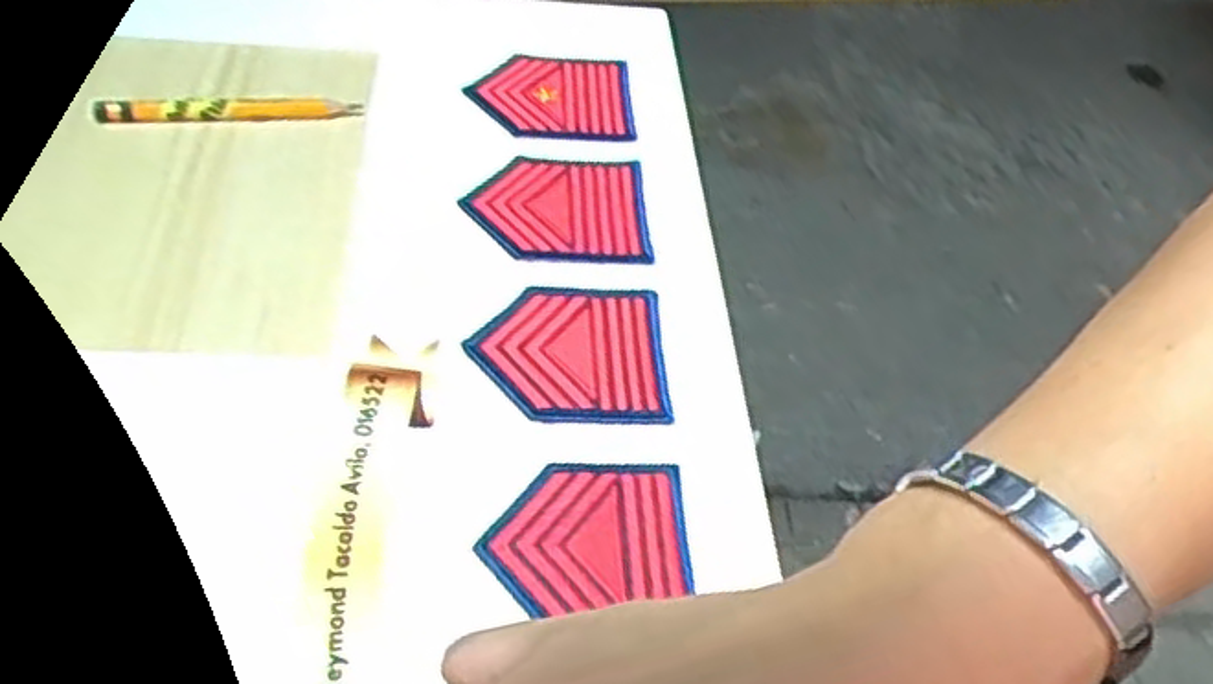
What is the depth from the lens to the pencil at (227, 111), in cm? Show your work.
Edges: (91, 111), (365, 108)
Actual span across the view ~ 11.3 cm
Apparent span = sqrt((365 - 91)**2 + (111 - 108)**2) = 274 px
Focal length ~ 1130 px
Distance = focal length * actual span / apparent span = 1130 * 11.3 / 274 = 46.6 cm
